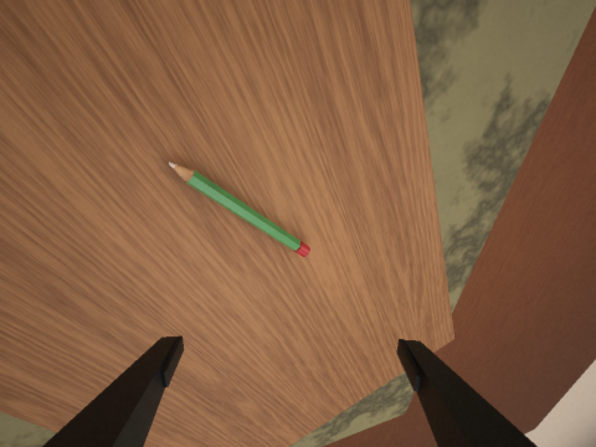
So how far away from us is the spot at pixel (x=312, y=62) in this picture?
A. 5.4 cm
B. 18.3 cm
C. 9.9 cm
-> B. 18.3 cm
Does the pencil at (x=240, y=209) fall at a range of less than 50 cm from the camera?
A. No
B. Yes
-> B. Yes
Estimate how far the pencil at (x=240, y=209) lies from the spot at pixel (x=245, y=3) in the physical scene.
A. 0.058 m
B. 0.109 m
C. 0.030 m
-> B. 0.109 m
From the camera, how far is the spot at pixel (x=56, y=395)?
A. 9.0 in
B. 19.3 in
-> A. 9.0 in
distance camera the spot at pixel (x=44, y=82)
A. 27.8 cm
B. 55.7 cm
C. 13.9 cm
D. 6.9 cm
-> C. 13.9 cm
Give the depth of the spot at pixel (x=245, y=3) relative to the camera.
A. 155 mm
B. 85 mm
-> A. 155 mm
